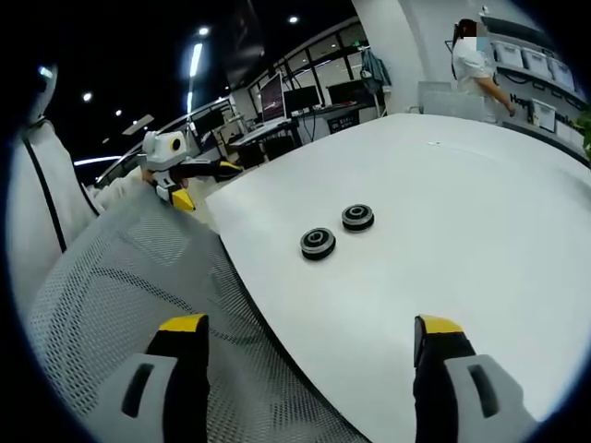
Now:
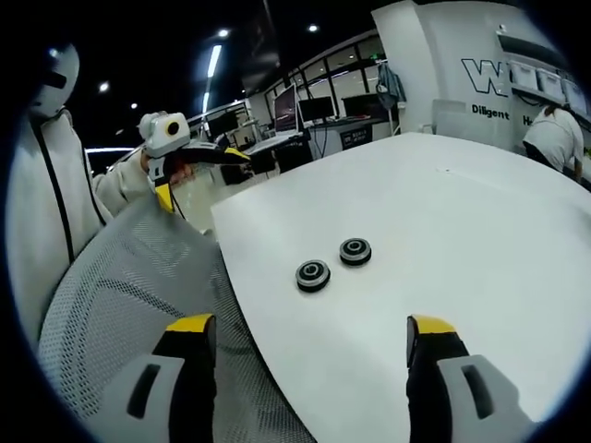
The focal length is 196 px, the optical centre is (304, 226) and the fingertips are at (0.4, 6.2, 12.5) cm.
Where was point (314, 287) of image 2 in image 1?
[319, 254]
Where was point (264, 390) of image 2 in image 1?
[276, 377]
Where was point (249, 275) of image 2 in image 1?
[251, 252]
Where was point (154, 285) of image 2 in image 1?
[152, 273]
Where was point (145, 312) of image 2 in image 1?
[143, 299]
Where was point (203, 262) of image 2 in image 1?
[204, 252]
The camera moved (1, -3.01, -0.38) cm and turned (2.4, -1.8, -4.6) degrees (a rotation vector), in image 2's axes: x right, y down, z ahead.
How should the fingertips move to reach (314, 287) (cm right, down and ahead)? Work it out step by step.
In image 1: (319, 254)
Lens distortion: too large to triangulate
Estimated depth ≈ 22.8 cm
Right of the camera ≈ 1.2 cm
Down from the camera ≈ 7.3 cm
Offset = (right, down, depth) - fingertips = (1.2, 7.3, 22.8) - (0.4, 6.2, 12.5) = (0.8, 1.1, 10.3) cm
Would closing now pinch that exact spot? no
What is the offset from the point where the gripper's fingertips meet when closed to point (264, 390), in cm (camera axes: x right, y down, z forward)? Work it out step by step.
In image 1: (276, 377)
Lens distortion: too large to triangulate
Estimated depth ≈ 15.0 cm
Right of the camera ≈ -4.2 cm
Down from the camera ≈ 17.4 cm
Offset = (right, down, depth) - fingertips = (-4.2, 17.4, 15.0) - (0.4, 6.2, 12.5) = (-4.6, 11.2, 2.5) cm
Would closing now pinch that exact spot? no
